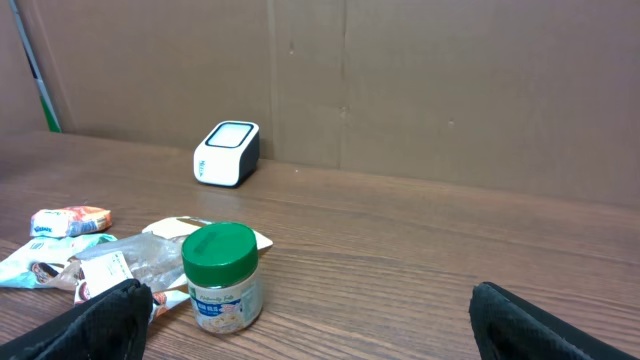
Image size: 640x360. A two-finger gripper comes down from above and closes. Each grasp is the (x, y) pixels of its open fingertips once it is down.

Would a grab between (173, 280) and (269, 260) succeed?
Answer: Yes

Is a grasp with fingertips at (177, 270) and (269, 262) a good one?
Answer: Yes

